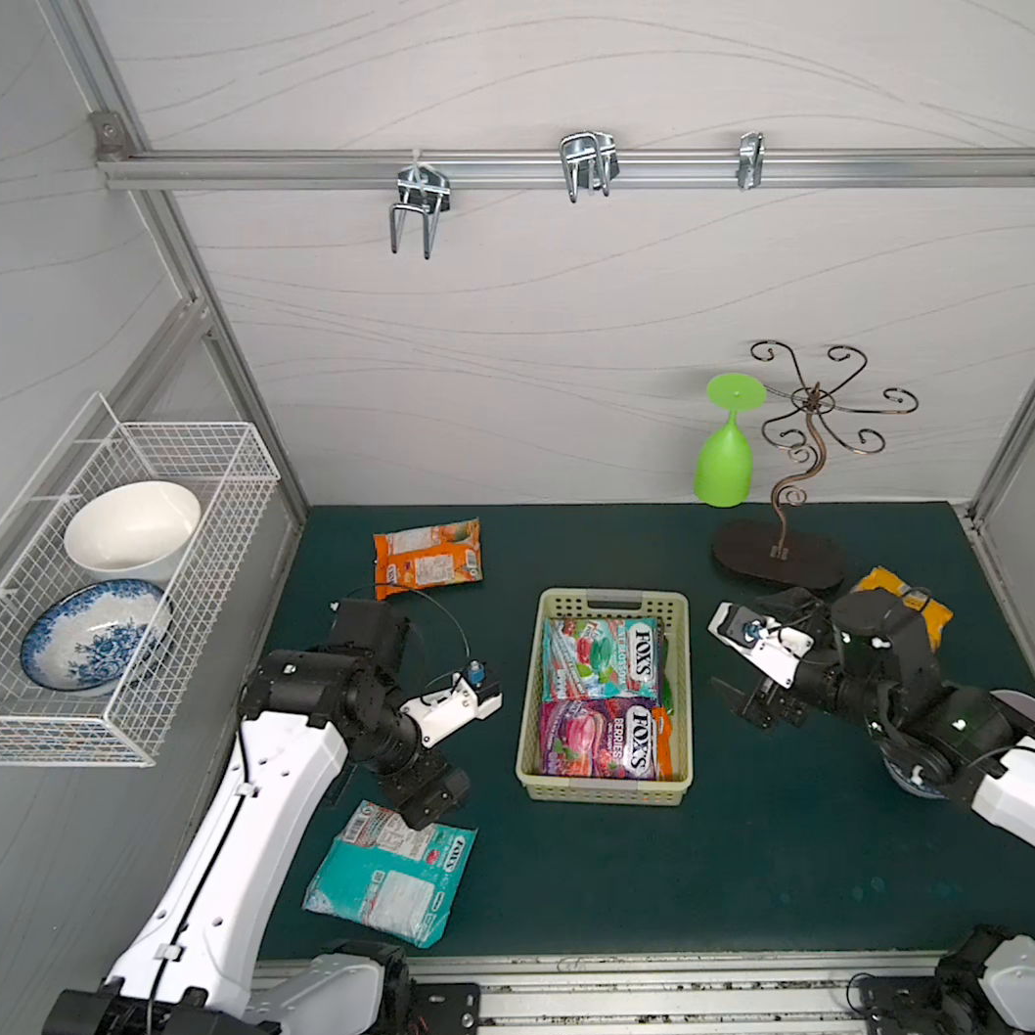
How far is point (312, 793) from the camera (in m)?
0.490
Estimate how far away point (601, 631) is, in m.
0.999
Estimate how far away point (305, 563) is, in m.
1.187
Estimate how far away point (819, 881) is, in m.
0.847
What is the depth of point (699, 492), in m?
1.017
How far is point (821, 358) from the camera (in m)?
0.989
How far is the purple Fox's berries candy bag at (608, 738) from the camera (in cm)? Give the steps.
Real span ≈ 10.8 cm
Endpoints: (608, 697), (608, 780)
Span in the image = 780 - 697 = 83 px
Focal length ≈ 720 px
Depth = focal length · real span / span in the image = 720 · 10.8 / 83 = 93.7 cm
